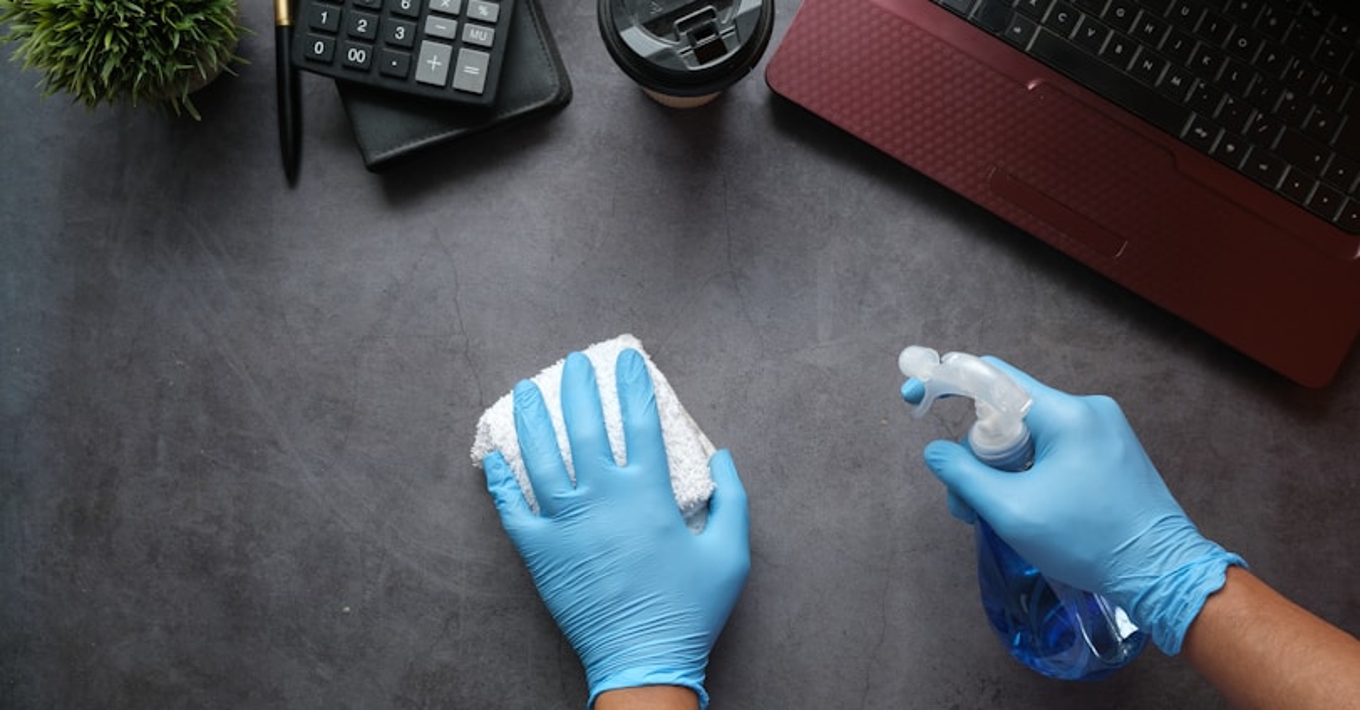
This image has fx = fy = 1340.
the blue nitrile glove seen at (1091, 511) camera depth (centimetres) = 66
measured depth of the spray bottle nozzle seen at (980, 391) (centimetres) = 63
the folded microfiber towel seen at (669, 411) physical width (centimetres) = 12
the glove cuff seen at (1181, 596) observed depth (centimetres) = 65
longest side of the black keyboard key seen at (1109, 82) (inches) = 4
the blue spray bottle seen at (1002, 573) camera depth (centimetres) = 72
